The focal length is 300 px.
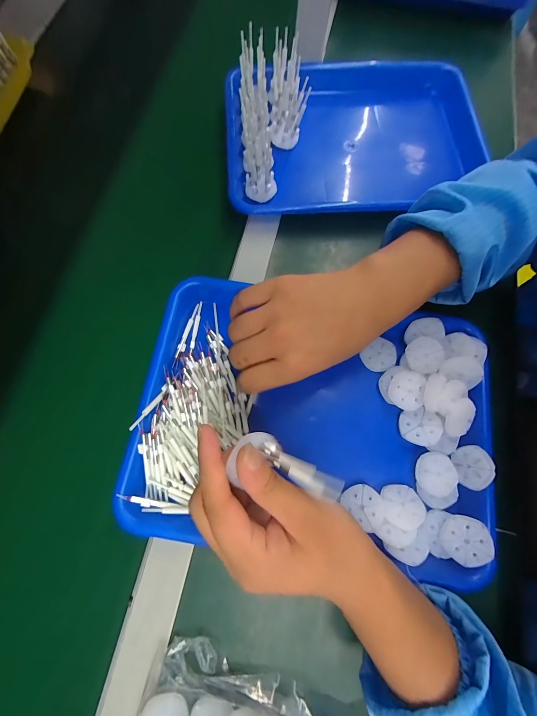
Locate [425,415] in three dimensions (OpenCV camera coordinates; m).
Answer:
(0.155, 0.056, 0.295)

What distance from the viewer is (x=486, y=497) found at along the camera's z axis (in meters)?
0.266

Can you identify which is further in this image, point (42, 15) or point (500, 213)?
point (42, 15)

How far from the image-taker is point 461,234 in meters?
0.240

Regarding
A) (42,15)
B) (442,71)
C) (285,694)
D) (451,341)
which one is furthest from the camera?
(42,15)

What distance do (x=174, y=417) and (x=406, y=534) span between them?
0.231 m

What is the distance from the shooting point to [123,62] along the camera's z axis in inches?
62.76

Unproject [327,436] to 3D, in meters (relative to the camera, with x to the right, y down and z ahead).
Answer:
(0.061, 0.082, 0.313)

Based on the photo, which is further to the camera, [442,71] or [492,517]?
[442,71]

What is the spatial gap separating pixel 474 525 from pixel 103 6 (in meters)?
2.309

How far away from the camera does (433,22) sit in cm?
51.9

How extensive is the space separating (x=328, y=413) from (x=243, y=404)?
92 mm

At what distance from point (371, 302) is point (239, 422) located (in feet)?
0.537

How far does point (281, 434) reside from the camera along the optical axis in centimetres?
30.8

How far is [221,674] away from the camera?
244 millimetres

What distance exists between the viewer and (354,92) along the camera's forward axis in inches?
17.28

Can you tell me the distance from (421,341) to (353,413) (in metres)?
0.102

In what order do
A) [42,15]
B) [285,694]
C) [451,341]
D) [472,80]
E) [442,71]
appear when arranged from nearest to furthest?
[285,694] < [451,341] < [442,71] < [472,80] < [42,15]

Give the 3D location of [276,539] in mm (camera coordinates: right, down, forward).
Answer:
(5, 109, 179)

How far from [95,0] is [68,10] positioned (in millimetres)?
132

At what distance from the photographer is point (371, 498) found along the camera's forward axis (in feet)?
0.896

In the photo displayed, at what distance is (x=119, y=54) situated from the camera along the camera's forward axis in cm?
154.7

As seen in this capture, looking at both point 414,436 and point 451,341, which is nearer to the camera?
point 414,436
